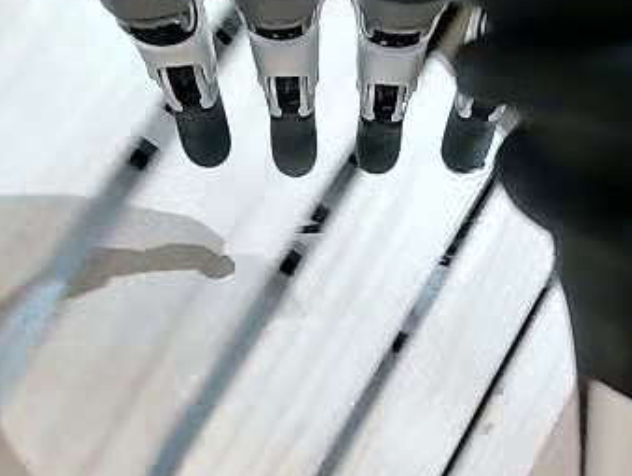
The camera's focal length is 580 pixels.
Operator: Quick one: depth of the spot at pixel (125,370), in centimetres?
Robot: It's 20.7 cm away.
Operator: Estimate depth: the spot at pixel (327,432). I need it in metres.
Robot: 0.252 m, roughly.
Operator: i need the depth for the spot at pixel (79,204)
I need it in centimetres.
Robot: I'd estimate 19.3 cm.
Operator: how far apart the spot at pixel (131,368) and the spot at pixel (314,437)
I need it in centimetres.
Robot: About 8.7 cm.
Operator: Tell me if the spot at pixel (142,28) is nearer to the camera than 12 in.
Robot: yes
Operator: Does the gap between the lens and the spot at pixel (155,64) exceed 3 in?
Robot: yes
